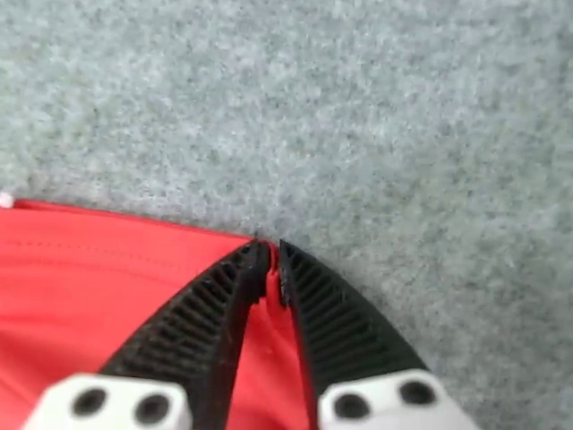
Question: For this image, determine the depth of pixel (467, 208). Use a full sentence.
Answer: Pixel (467, 208) lies at roughly 4.7 in from the camera.

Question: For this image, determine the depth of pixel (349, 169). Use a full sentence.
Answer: Pixel (349, 169) lies at roughly 4.7 in from the camera.

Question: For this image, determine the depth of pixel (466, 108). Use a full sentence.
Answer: Pixel (466, 108) lies at roughly 4.5 in from the camera.

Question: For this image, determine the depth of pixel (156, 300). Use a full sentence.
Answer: Pixel (156, 300) lies at roughly 5.0 in from the camera.

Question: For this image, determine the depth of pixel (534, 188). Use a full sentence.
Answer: Pixel (534, 188) lies at roughly 4.6 in from the camera.

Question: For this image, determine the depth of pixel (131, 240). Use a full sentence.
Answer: Pixel (131, 240) lies at roughly 4.9 in from the camera.

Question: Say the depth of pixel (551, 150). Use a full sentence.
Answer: Measured from the camera, pixel (551, 150) is 4.5 in away.

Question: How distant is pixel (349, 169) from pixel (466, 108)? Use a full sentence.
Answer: distance from pixel (466, 108) to pixel (349, 169) is roughly 1.4 in

